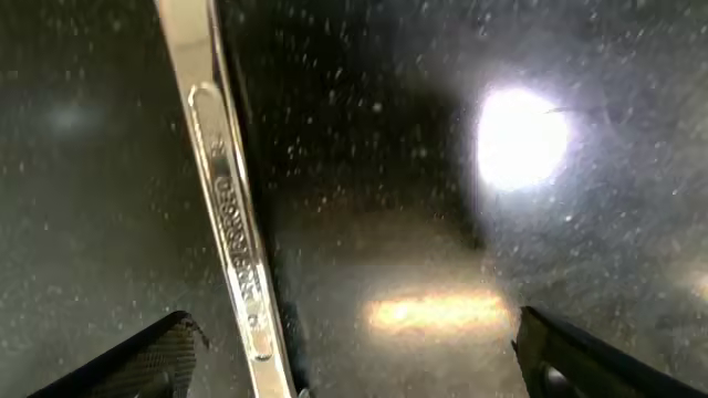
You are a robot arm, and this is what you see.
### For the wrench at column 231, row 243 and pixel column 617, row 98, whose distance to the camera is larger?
the wrench at column 231, row 243

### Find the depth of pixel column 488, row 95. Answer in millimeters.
97 millimeters

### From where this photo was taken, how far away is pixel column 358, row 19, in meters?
0.091 meters

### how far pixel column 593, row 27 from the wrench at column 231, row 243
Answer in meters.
0.120 meters

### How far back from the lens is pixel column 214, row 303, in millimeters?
130 millimeters

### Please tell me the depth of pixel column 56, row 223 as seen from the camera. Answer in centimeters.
11.9 centimeters

